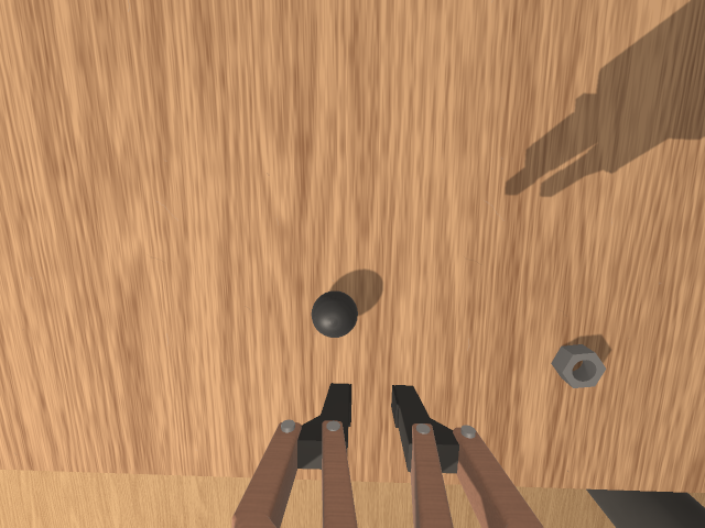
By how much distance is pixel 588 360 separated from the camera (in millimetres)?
267

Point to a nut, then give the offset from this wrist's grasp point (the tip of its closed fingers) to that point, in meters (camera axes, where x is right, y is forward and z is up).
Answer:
(584, 372), offset (0.201, 0.143, -0.040)

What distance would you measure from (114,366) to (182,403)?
0.075 metres

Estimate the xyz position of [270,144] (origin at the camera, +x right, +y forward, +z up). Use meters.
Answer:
(-0.069, 0.262, 0.101)

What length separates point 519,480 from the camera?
0.311 metres

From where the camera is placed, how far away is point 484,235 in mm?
269

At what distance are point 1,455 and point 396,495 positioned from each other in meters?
1.032

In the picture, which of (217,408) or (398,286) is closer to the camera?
(398,286)

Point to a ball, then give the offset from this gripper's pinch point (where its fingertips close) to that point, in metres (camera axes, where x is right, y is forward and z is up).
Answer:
[334, 314], offset (-0.023, 0.109, 0.018)

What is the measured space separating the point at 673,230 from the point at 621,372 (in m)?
0.133

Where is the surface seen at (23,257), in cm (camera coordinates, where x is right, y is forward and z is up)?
(-30.6, 28.9, 0.6)

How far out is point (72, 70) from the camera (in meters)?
0.258

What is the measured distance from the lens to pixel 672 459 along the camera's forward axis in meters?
0.300

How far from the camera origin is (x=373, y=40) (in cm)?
24.5

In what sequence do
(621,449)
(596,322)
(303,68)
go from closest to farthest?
(303,68) < (596,322) < (621,449)

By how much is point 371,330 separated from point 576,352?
0.179m

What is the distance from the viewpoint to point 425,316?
0.931 ft

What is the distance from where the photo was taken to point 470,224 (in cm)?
26.7

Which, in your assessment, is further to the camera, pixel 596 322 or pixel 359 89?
pixel 596 322
